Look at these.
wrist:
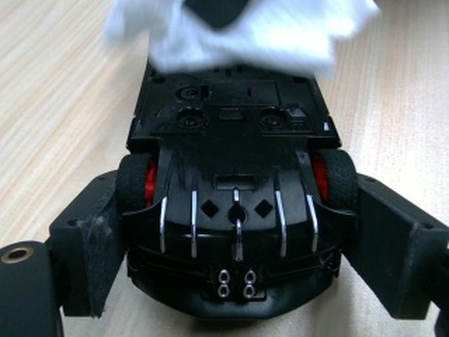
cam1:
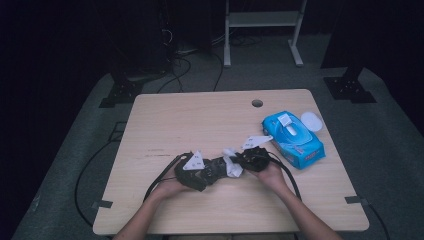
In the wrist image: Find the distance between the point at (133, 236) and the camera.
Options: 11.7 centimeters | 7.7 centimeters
7.7 centimeters
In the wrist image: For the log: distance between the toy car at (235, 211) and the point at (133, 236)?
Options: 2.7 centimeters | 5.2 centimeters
2.7 centimeters
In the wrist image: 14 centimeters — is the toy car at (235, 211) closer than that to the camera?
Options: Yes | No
Yes
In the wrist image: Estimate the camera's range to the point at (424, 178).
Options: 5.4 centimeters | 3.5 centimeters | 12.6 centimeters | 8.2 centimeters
12.6 centimeters
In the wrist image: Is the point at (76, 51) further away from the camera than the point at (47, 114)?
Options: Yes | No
Yes
